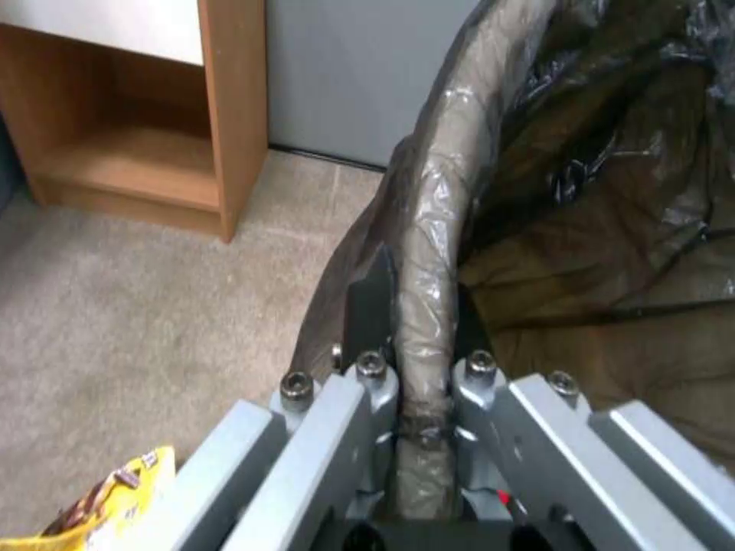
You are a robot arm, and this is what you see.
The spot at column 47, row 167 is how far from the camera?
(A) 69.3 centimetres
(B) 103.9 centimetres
A
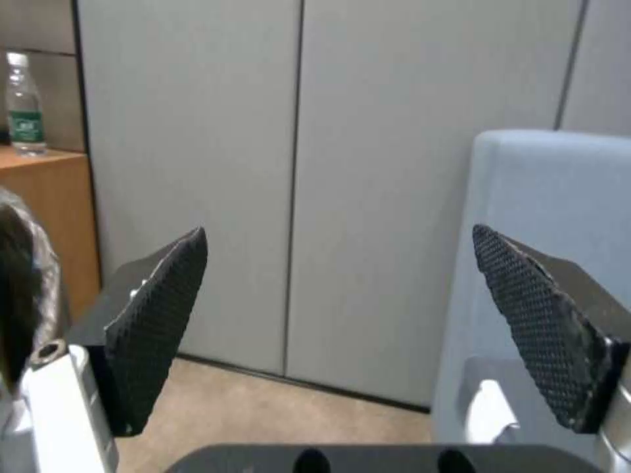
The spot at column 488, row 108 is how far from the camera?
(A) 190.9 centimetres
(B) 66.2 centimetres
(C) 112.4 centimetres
B
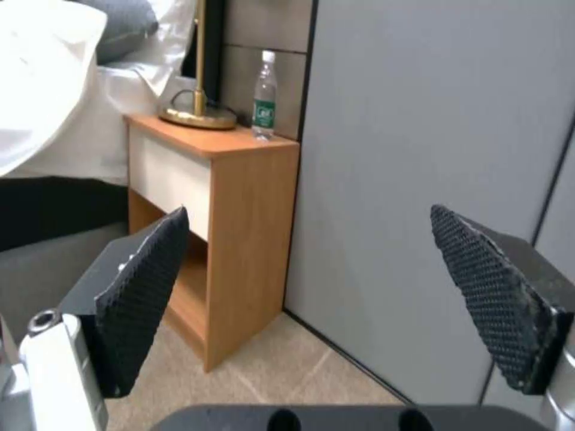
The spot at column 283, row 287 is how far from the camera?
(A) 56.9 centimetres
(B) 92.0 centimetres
B
